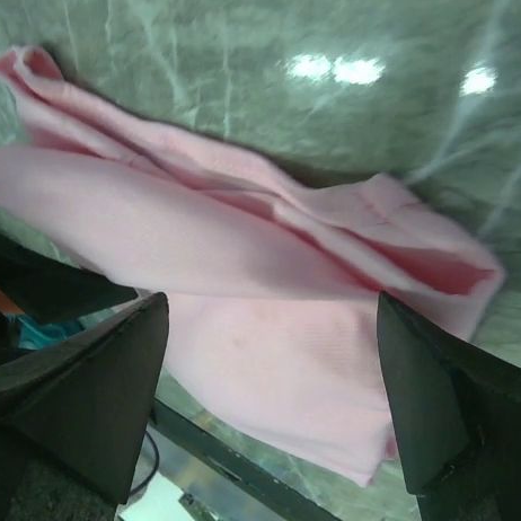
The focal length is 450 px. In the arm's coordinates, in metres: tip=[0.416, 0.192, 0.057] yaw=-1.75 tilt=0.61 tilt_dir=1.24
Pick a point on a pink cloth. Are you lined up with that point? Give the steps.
Pink cloth: at (271, 266)
Going straight down, the gripper lands at: (298, 272)
Gap right in the picture ~ -0.010 m
Gap up in the picture ~ -0.001 m
Picture right, in the arm's axes = (cos(yaw), sin(yaw)) = (cos(-1.75), sin(-1.75)) = (-0.178, -0.984)
Picture up, in the arm's axes = (-sin(yaw), cos(yaw)) = (0.984, -0.178)
Move = gap right * picture right + gap up * picture up = -0.010 * (-0.178, -0.984) + (-0.001) * (0.984, -0.178) = (0.001, 0.010) m
New position = tip + move = (0.416, 0.192) + (0.001, 0.010) = (0.417, 0.202) m
Distance to move = sqrt(0.001**2 + 0.010**2) = 0.010 m
Lined up (within 0.02 m)? 0.010 < 0.02, so yes
